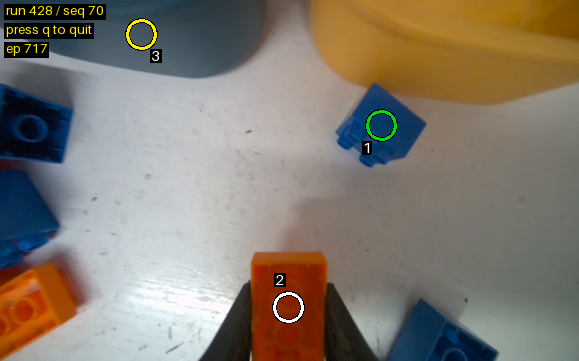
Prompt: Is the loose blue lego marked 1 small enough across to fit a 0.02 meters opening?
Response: Nope

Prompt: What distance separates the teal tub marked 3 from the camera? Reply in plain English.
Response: 0.070 meters or so.

